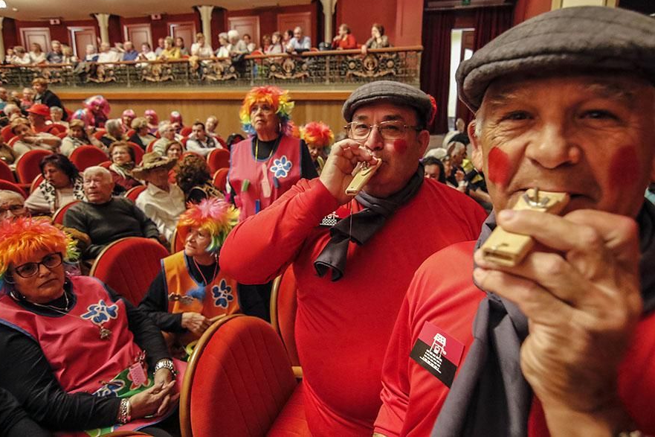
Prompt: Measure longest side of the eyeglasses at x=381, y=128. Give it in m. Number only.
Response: 0.168

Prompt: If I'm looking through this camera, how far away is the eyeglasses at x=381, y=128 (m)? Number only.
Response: 0.993

